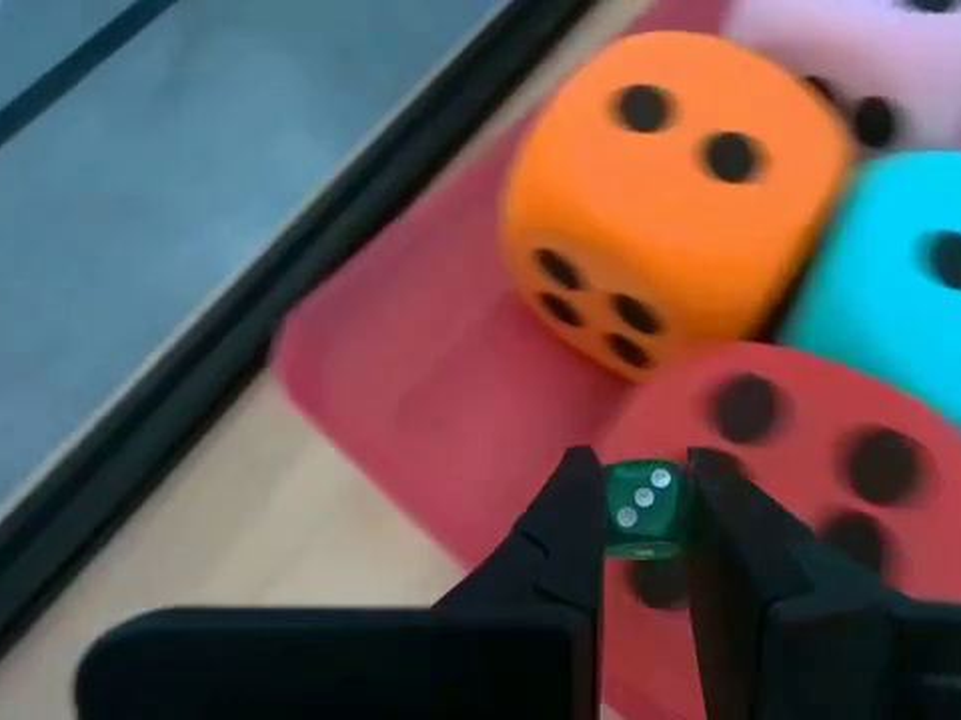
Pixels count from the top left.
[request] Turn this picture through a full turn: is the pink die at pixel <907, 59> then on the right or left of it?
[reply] right
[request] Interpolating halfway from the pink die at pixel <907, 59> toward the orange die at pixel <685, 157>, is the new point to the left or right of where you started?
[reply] left
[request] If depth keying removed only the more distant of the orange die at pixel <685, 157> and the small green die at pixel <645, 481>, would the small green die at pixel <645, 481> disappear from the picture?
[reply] no
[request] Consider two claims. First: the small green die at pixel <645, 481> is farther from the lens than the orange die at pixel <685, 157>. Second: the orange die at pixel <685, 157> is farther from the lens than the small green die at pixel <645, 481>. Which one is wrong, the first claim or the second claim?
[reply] the first claim
